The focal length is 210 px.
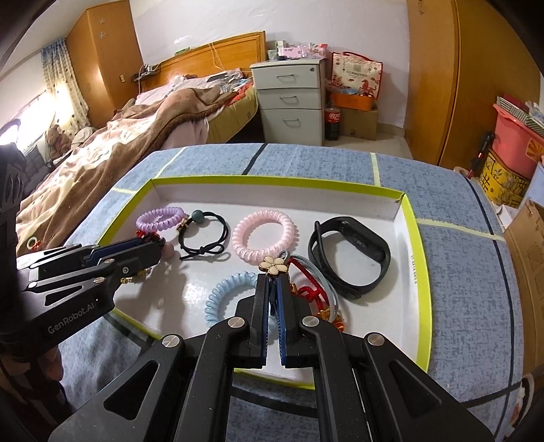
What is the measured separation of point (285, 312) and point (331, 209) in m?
0.123

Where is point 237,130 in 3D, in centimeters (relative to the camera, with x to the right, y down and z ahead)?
(-18.7, -49.0, 105.3)

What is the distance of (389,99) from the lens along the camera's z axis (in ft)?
3.911

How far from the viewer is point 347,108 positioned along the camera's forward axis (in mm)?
1195

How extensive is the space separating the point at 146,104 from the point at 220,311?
1904 millimetres

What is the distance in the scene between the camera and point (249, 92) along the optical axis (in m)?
1.089

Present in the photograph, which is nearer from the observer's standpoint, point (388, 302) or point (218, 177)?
point (388, 302)

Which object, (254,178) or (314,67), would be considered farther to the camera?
(314,67)

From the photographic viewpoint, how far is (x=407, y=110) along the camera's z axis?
3.759 feet

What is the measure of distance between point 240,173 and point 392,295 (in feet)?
0.692

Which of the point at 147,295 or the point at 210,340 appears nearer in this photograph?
the point at 210,340

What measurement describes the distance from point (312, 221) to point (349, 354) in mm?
130

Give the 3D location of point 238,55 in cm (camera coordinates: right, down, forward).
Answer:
(-25.2, -126.6, 121.6)

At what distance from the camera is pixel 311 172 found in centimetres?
23.2

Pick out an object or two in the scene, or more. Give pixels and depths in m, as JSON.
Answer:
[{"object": "brown blanket", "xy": [129, 143], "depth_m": 0.672}, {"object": "black wristband", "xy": [350, 262], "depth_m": 0.150}, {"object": "cream flower", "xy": [274, 265], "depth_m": 0.125}]

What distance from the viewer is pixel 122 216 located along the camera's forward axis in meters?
0.188

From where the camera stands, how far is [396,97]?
3.787ft

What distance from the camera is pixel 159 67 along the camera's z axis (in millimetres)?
1428
